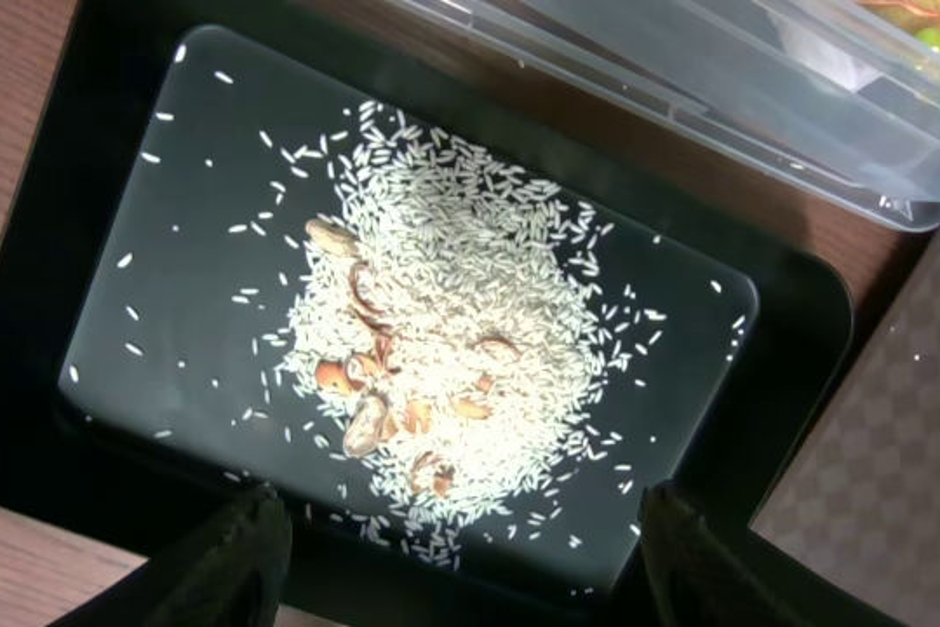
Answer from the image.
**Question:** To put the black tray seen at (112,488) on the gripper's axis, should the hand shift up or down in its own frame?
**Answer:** down

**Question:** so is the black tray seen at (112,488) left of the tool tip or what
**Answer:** yes

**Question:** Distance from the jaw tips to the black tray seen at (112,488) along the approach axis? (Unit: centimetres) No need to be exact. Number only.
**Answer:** 9

